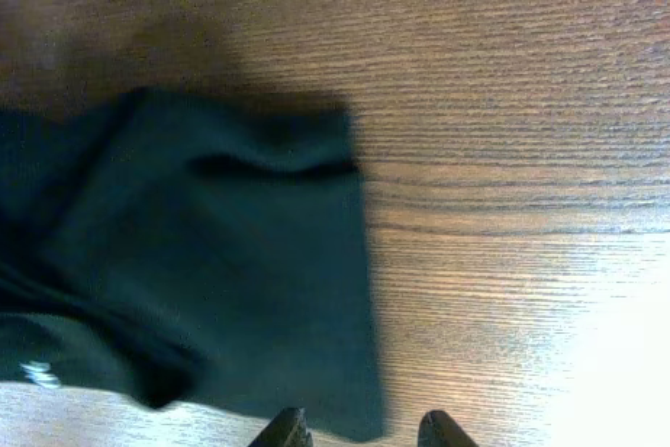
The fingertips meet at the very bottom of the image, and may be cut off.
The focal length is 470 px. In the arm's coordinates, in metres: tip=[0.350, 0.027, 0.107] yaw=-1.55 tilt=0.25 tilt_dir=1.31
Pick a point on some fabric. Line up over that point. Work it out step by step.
Fabric: at (135, 261)
Spot straight below the gripper: (428, 248)
Error right in the picture ≈ -0.144 m
Error up in the picture ≈ -0.019 m
Picture right, in the arm's axes = (cos(yaw), sin(yaw)) = (cos(-1.55), sin(-1.55)) = (0.021, -1.000)
Picture up, in the arm's axes = (-sin(yaw), cos(yaw)) = (1.000, 0.021)
Move = error right · picture right + error up · picture up = -0.144 · (0.021, -1.000) + (-0.019) · (1.000, 0.021) = (-0.022, 0.144) m
Target = tip + move = (0.350, 0.027) + (-0.022, 0.144) = (0.328, 0.171) m
Distance to move = √((-0.022)² + 0.144²) = 0.146 m
Lined up to begin with (within 0.02 m)? 0.146 ≥ 0.02, so no
